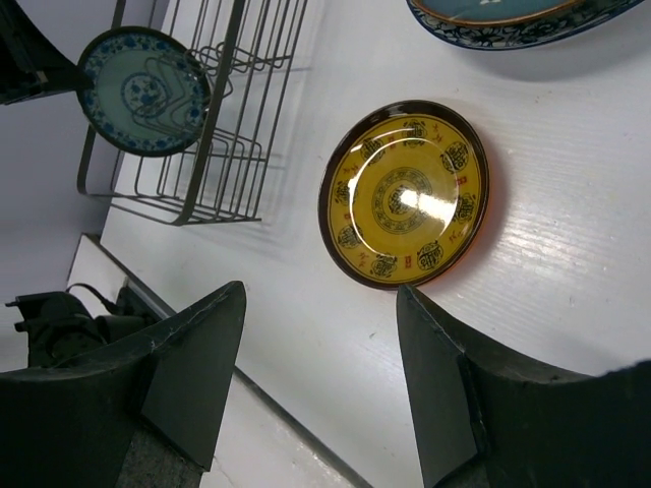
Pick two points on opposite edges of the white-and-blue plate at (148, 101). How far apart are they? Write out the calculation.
True size: about 14.6 cm
Edges: (141, 154), (145, 28)
Apparent size = sqrt((145 - 141)^2 + (154 - 28)^2) = 126 px
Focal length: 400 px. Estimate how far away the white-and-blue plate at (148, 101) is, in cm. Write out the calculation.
Distance = focal length * true size / apparent size = 400 * 14.6 / 126 = 46.3 cm
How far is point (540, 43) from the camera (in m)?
0.240
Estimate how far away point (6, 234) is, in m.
0.634
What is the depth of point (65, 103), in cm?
62.5
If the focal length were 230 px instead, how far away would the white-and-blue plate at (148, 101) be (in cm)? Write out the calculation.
Distance = focal length * true size / apparent size = 230 * 14.6 / 126 = 26.7 cm
